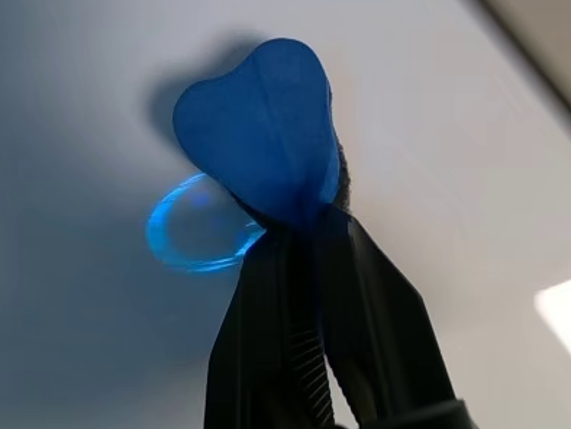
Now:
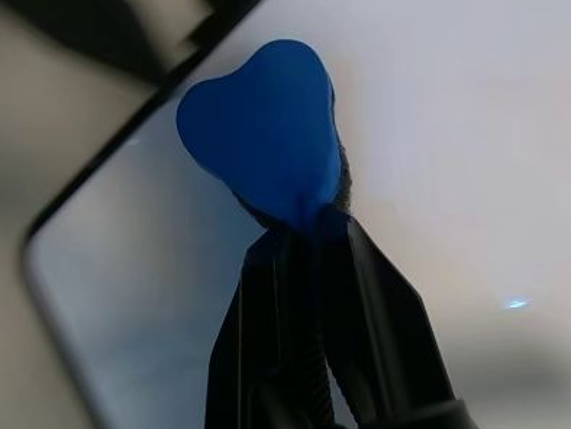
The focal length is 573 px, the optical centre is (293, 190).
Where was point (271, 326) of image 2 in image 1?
on the gripper
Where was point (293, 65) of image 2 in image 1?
moved
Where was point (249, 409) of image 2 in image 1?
on the gripper
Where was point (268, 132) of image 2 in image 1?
moved
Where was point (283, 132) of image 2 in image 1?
moved
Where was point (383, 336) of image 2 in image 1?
on the gripper
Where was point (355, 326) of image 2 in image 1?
on the gripper
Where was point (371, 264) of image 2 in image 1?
on the gripper
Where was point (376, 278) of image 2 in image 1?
on the gripper
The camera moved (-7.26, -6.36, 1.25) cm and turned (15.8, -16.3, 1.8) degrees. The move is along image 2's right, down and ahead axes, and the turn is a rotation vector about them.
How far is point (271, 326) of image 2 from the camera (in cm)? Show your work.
In image 1: it moves with the camera, so can't triangulate
Estimated depth ≈ 9.6 cm
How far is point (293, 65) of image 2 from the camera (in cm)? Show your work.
In image 1: it moved, so can't triangulate
Estimated depth ≈ 13.1 cm
